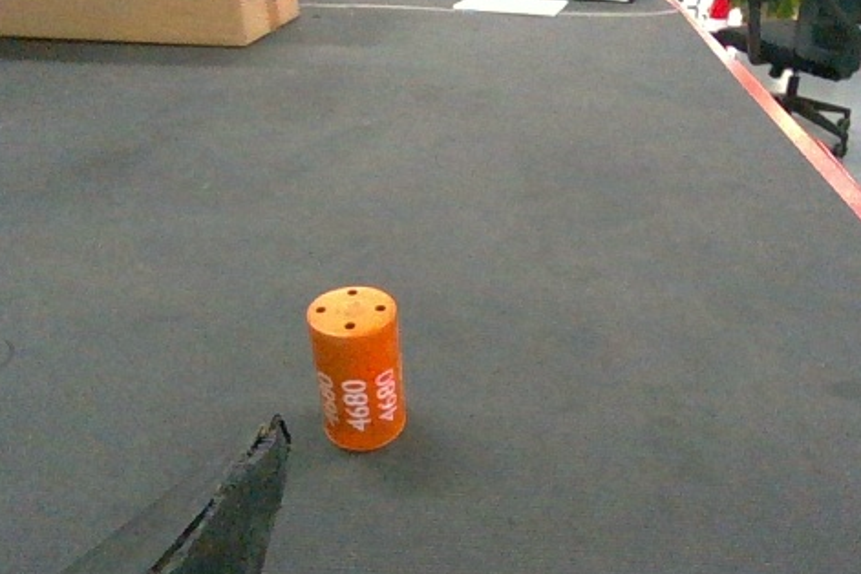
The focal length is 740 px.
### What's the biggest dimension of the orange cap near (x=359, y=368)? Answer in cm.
Maybe 9.0 centimeters.

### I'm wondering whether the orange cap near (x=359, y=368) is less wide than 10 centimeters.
Yes.

